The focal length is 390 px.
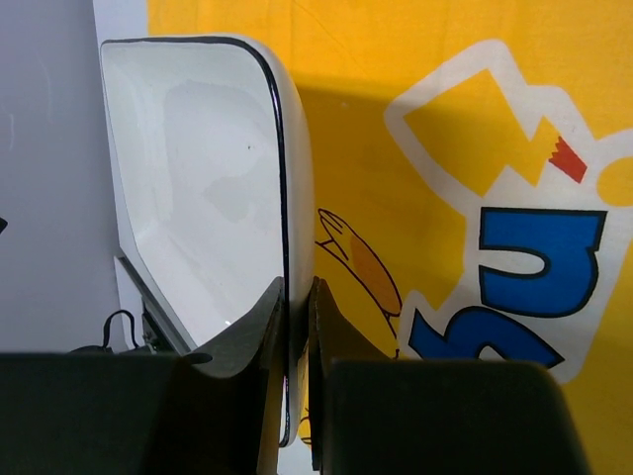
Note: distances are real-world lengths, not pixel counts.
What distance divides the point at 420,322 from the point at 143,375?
180 mm

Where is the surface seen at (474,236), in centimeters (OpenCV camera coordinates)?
(6.8, -0.3, 16.6)

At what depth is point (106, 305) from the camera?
84.0 centimetres

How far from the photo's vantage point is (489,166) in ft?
0.511

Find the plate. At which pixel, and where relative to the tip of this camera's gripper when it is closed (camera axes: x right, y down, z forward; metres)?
(198, 169), offset (-0.055, -0.055, 0.052)

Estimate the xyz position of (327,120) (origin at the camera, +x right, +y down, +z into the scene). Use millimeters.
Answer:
(6, -72, 225)

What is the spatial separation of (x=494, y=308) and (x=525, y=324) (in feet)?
0.044

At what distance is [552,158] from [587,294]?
1.96 inches

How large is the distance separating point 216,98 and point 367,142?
81 mm

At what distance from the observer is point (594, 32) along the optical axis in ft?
0.399

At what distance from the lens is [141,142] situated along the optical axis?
25.2 centimetres

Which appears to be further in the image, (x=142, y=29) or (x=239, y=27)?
(x=142, y=29)

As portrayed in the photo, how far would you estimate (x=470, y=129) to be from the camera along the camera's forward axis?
0.159m

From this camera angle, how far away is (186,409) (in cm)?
3.8

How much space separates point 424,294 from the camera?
192 mm

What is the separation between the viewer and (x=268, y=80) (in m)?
0.097

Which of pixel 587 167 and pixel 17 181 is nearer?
pixel 587 167

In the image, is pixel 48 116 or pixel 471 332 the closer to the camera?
pixel 471 332
